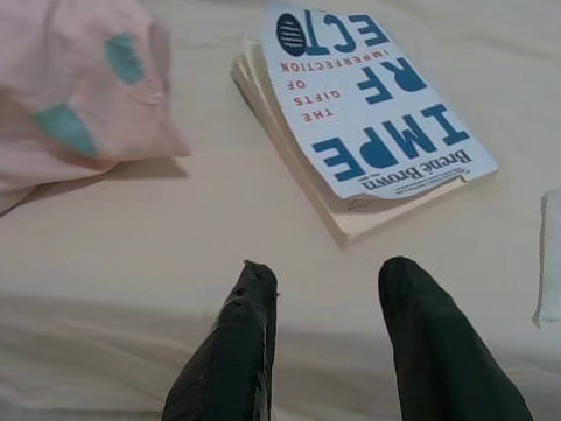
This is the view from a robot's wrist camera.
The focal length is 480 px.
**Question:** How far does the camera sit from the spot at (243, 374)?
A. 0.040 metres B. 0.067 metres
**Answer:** B

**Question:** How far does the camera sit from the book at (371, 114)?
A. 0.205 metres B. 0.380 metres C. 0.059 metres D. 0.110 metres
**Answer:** B

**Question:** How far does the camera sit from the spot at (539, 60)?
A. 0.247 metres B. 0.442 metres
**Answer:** B

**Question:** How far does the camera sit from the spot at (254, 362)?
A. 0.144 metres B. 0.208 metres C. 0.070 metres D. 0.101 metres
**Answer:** C

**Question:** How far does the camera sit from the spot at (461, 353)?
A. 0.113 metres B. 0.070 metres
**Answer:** B

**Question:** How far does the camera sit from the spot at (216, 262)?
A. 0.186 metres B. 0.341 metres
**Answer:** B

